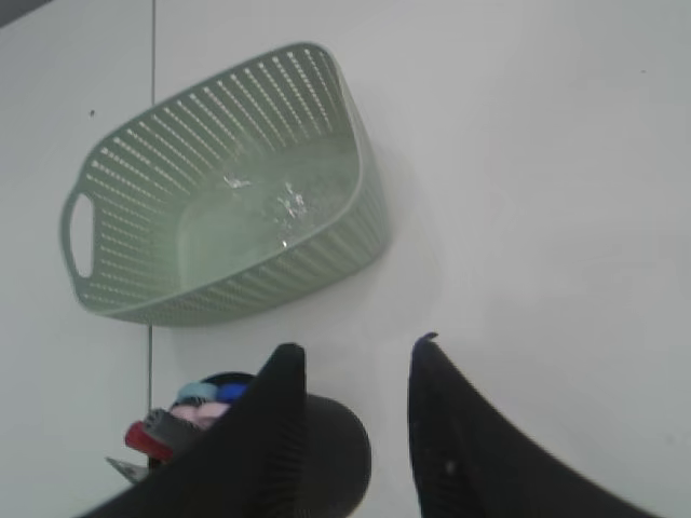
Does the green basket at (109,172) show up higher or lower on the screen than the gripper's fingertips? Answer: In the image, the green basket at (109,172) appears higher than the gripper's fingertips.
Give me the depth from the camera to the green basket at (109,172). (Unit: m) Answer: Roughly 0.409 meters from the viewpoint.
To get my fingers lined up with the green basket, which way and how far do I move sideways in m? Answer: Probably 0.185 meters to the left.
